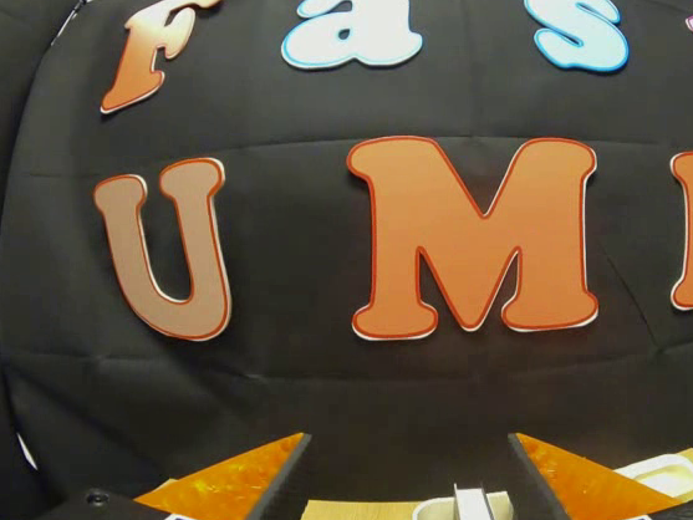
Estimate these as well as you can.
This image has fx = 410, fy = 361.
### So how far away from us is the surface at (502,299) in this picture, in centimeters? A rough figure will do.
55 centimeters.

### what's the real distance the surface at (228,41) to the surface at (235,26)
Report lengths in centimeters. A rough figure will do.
4 centimeters.

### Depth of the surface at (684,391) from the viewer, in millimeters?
484 millimeters.

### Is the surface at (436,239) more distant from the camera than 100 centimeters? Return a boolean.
False

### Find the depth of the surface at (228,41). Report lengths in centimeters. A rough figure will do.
60 centimeters.

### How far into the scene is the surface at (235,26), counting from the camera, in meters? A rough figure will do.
0.60 meters.

